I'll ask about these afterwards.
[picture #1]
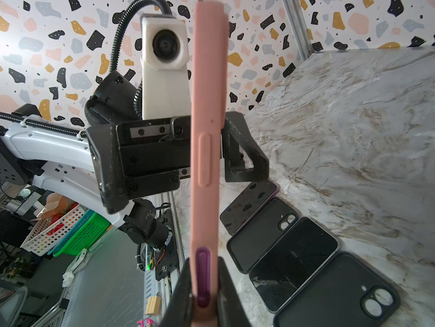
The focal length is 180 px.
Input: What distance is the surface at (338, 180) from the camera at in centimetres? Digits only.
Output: 36.1
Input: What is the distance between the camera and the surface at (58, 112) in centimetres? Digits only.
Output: 57.5
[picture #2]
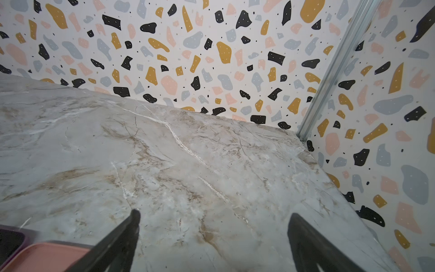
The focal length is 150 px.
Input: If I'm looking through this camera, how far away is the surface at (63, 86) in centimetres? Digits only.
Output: 49.3
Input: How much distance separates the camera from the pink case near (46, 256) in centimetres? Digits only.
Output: 15.8
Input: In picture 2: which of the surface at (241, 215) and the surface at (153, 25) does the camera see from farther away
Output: surface at (153, 25)
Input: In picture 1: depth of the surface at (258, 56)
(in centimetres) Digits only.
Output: 70.9
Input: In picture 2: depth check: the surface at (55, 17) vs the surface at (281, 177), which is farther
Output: surface at (55, 17)
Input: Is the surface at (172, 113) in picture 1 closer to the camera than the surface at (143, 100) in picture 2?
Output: yes
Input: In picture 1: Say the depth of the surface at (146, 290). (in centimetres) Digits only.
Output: 45.1
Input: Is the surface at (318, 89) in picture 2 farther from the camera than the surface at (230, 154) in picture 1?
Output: yes
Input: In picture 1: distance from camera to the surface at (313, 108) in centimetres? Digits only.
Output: 51.8
